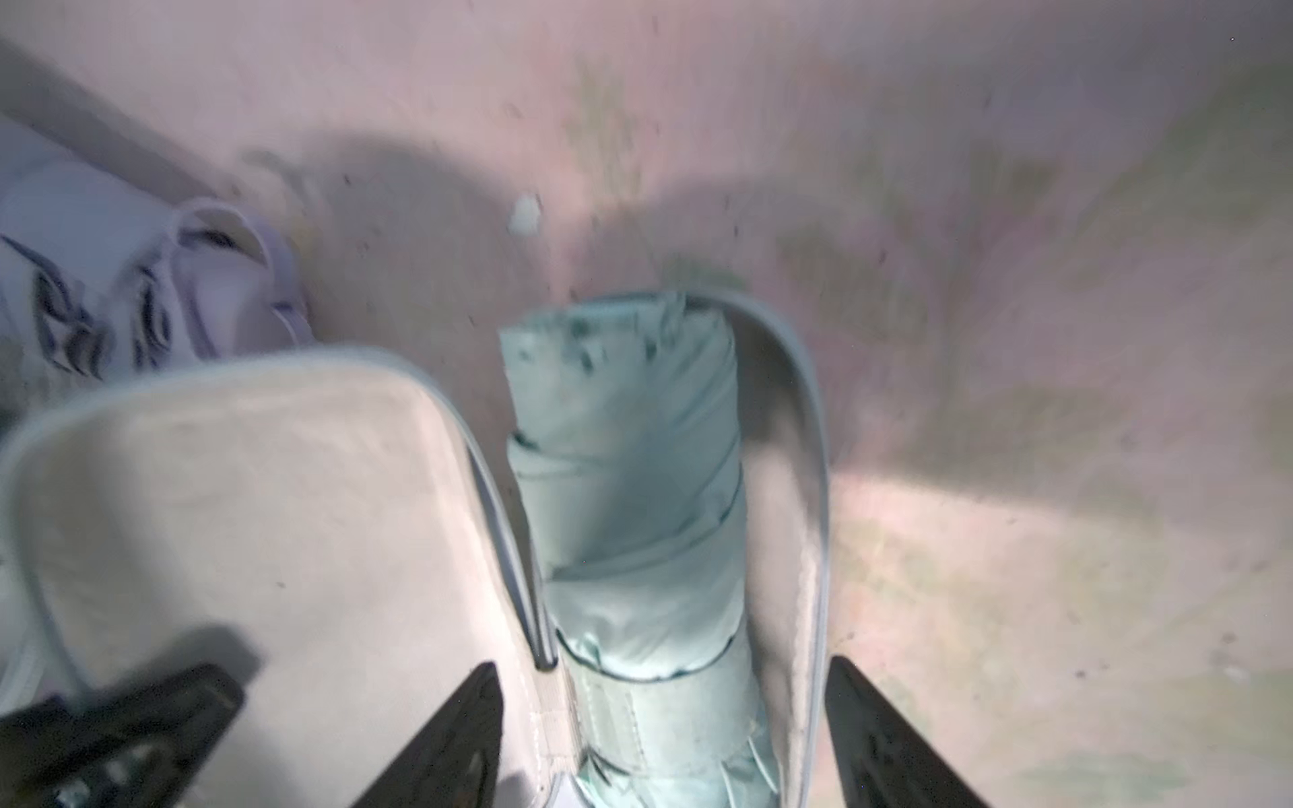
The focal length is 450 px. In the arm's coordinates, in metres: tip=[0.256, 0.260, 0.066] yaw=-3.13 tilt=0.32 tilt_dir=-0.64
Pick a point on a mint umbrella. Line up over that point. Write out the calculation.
Mint umbrella: at (630, 475)
Going straight down, the gripper lands at: (666, 643)
Offset right in the picture ≈ -0.009 m
Offset up in the picture ≈ 0.037 m
Picture right, in the arm's axes = (cos(yaw), sin(yaw)) = (cos(-3.13), sin(-3.13)) = (-1.000, -0.012)
Picture up, in the arm's axes = (-sin(yaw), cos(yaw)) = (0.012, -1.000)
Move = offset right × picture right + offset up × picture up = -0.009 × (-1.000, -0.012) + 0.037 × (0.012, -1.000) = (0.009, -0.037) m
Goal = tip + move = (0.256, 0.260) + (0.009, -0.037) = (0.265, 0.223) m
Distance to move = √(0.009² + (-0.037)²) = 0.038 m
Lined up to begin with (within 0.02 m)? 0.038 ≥ 0.02, so no
